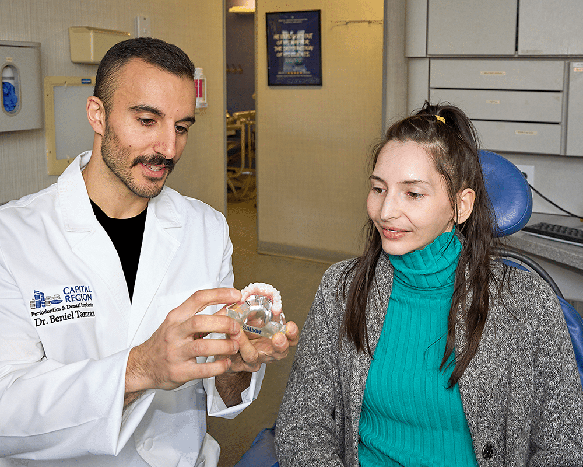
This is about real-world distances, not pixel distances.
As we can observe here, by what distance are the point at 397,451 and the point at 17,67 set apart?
174 cm

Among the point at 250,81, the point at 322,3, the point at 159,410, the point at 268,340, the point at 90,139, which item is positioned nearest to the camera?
the point at 268,340

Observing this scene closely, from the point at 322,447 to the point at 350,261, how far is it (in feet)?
1.52

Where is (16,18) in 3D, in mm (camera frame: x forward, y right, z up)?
(2107, -978, 761)

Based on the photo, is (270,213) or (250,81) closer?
(270,213)

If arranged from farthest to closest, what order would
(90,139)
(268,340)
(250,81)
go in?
(250,81) > (90,139) > (268,340)

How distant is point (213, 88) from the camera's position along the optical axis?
3.44 meters

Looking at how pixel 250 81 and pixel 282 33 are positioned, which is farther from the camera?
pixel 250 81

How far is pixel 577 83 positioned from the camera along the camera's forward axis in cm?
250

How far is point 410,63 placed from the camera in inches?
109

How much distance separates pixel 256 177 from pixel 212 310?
12.2 feet

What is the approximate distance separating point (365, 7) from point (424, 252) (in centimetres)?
346

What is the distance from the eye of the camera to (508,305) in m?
1.31

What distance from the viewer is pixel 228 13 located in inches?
350

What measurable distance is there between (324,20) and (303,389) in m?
3.72

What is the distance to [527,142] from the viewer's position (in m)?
2.66

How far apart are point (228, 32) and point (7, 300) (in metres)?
8.26

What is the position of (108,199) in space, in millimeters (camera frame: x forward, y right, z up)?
(1448, -446, 83)

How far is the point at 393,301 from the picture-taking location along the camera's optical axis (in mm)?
1417

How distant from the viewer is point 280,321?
1134mm

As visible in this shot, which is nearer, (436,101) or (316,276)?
(436,101)

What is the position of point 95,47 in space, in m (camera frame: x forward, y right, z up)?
(2.37, -0.78, 0.74)

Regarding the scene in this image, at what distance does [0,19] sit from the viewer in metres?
2.05
